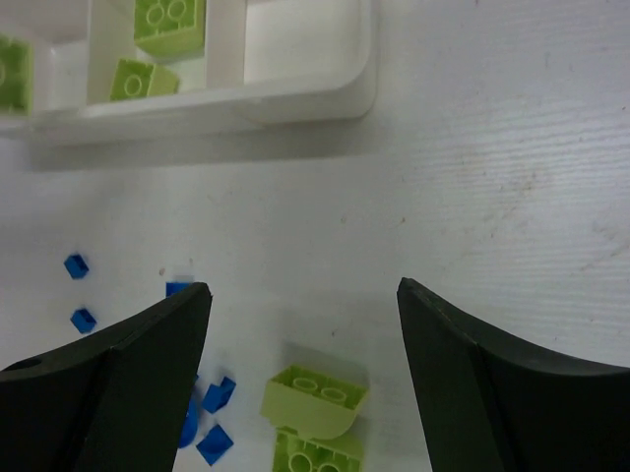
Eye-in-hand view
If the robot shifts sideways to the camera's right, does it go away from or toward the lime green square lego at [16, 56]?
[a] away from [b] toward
[a]
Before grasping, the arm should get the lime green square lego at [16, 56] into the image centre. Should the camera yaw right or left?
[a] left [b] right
[a]
